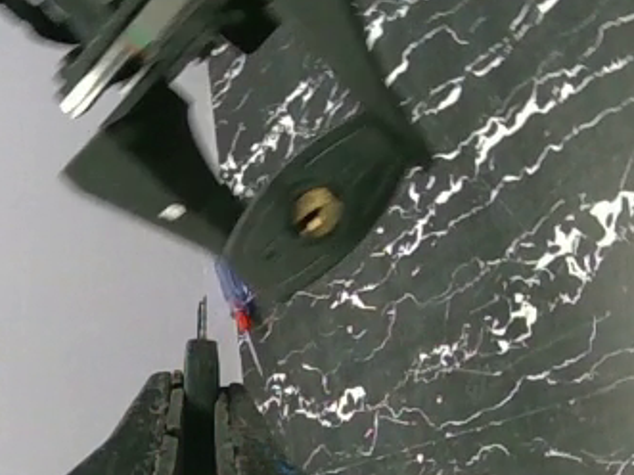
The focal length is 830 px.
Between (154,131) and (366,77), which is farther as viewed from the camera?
(154,131)

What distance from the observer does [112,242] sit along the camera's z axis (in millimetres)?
867

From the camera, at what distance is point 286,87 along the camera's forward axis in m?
0.866

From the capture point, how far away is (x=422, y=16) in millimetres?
693

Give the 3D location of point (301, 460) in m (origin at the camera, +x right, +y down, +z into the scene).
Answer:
(-0.015, 0.208, 0.764)

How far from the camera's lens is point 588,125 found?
1.785 feet

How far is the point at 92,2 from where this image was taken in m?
0.260

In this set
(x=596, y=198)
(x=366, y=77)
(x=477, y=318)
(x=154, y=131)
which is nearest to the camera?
(x=366, y=77)

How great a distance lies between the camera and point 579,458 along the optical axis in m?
0.516

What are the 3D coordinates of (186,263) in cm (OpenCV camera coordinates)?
(-14.5, 2.9, 90.7)

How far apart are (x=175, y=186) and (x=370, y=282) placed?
1.525 feet

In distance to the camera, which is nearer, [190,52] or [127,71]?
[127,71]

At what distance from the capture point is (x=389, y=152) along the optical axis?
0.730 ft

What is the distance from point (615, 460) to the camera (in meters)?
0.497

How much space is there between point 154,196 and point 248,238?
3.9 centimetres

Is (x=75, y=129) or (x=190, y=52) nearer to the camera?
(x=190, y=52)

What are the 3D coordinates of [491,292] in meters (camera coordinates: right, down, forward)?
(0.119, 0.039, 0.594)

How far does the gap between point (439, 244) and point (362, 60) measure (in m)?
0.421

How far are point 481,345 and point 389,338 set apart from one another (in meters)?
0.099

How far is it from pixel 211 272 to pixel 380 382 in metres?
0.301

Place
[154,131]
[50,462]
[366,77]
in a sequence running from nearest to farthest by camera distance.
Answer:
1. [366,77]
2. [154,131]
3. [50,462]

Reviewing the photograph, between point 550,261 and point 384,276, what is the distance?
169 mm

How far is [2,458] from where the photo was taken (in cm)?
71.5
